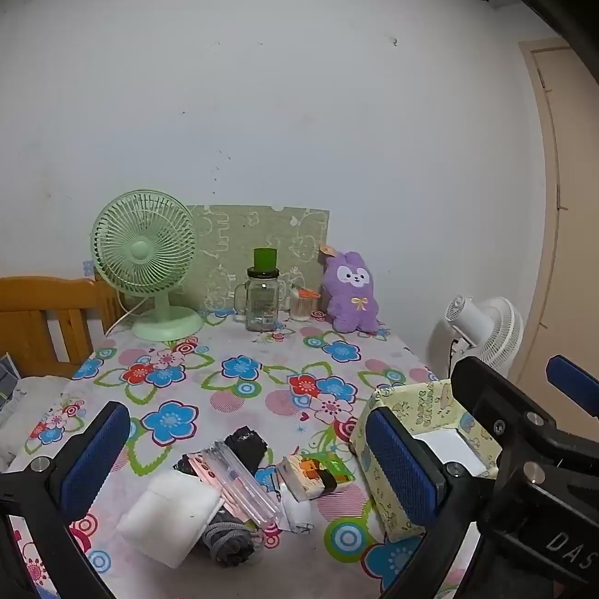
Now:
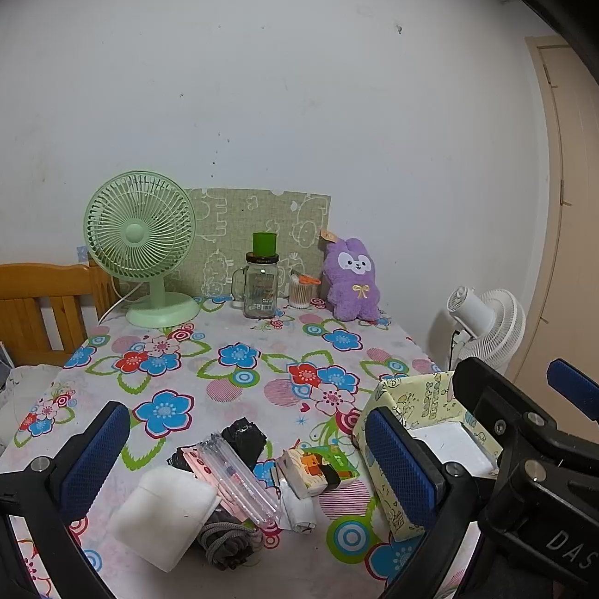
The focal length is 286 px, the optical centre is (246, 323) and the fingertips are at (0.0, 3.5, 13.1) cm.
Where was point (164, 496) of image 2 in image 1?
[170, 499]
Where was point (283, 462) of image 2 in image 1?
[283, 467]
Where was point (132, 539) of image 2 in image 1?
[140, 539]
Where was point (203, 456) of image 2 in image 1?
[208, 462]
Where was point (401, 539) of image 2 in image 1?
[395, 540]
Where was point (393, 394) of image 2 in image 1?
[386, 402]
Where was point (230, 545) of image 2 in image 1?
[232, 543]
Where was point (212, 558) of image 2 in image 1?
[215, 556]
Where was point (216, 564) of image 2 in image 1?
[219, 561]
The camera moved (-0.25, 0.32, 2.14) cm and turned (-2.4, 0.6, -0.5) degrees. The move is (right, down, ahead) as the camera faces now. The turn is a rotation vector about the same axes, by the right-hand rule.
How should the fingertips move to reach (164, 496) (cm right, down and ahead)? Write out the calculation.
Match in image 1: (170, 499)
Lens distortion: too large to triangulate
Depth ≈ 20.1 cm
Right of the camera ≈ -6.9 cm
Down from the camera ≈ 14.6 cm
Offset = (right, down, depth) - fingertips = (-6.9, 14.6, 20.1) - (0.0, 3.5, 13.1) = (-6.9, 11.1, 7.0) cm
Between the fingers? no
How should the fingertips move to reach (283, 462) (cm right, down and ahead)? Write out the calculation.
Match in image 1: (283, 467)
Lens distortion: too large to triangulate
Depth ≈ 27.0 cm
Right of the camera ≈ 3.8 cm
Down from the camera ≈ 14.4 cm
Offset = (right, down, depth) - fingertips = (3.8, 14.4, 27.0) - (0.0, 3.5, 13.1) = (3.8, 10.9, 13.9) cm
Between the fingers? no
